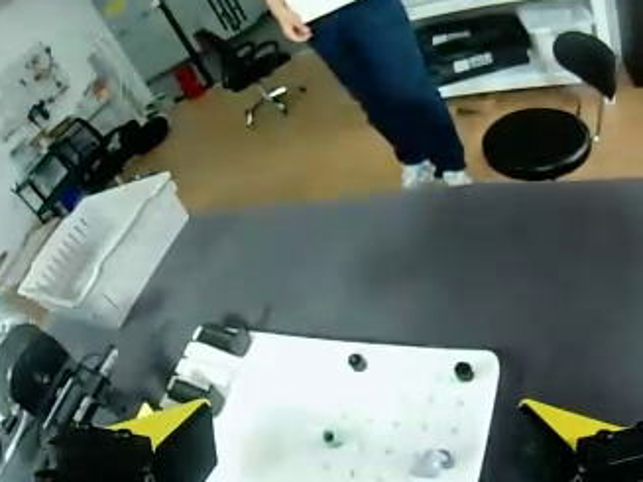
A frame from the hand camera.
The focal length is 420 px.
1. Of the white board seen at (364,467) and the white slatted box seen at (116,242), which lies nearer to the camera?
The white board.
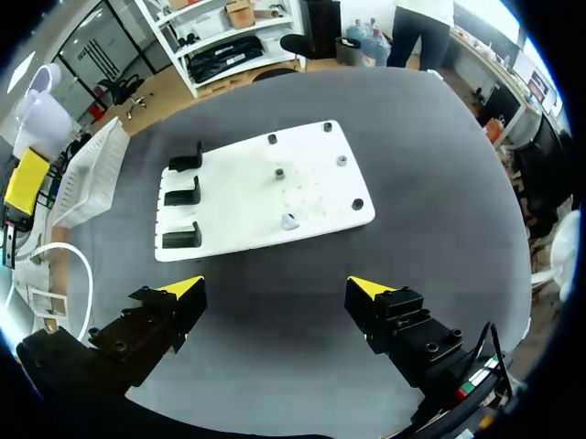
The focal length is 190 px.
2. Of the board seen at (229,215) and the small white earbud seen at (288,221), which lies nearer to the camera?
The small white earbud.
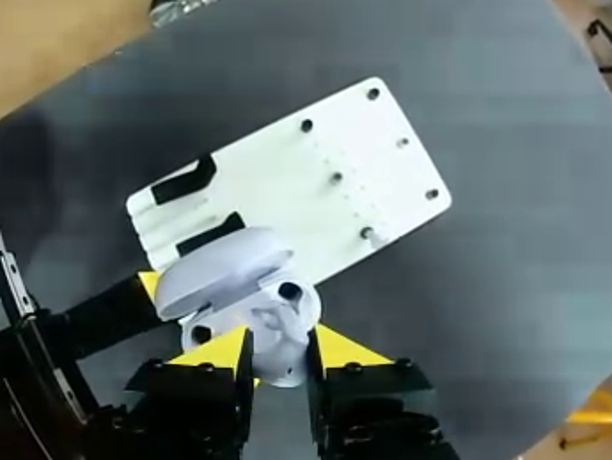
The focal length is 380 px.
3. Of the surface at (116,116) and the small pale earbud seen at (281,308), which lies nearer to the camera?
The small pale earbud seen at (281,308).
